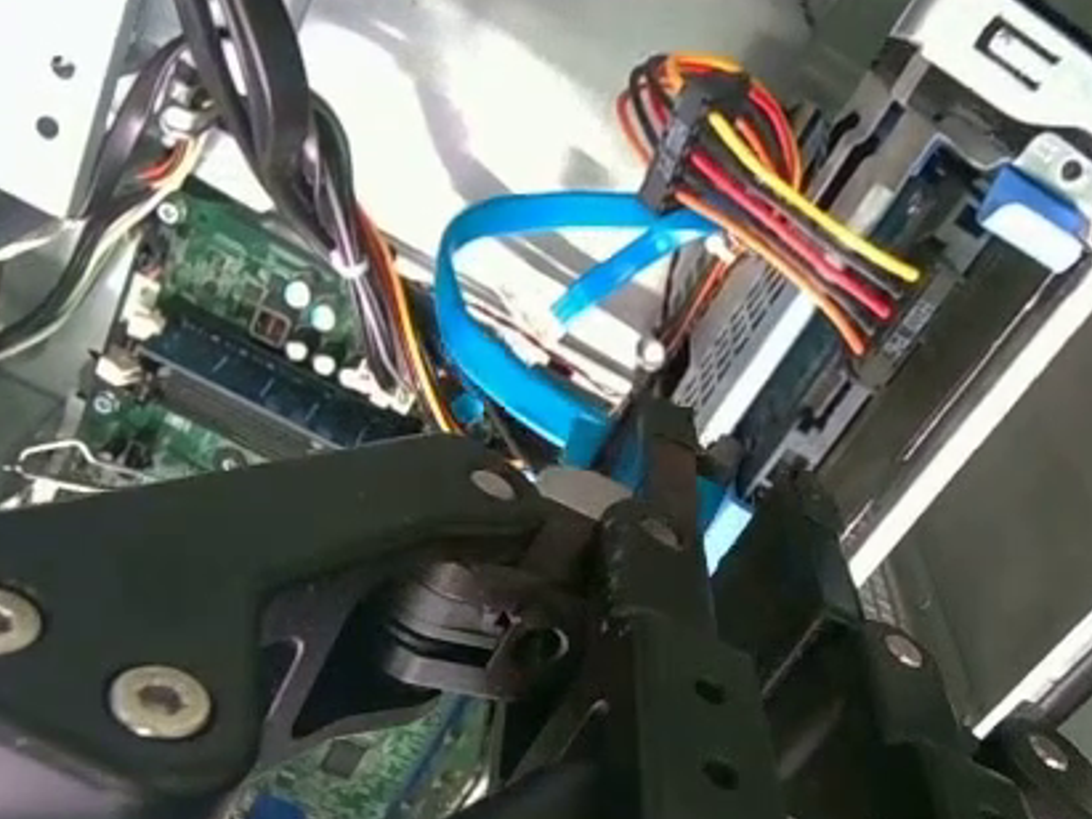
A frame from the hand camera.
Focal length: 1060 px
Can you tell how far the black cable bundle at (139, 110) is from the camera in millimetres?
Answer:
233
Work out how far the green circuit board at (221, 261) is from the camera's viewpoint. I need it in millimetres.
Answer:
320
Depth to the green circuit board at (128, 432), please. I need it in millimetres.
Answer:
351
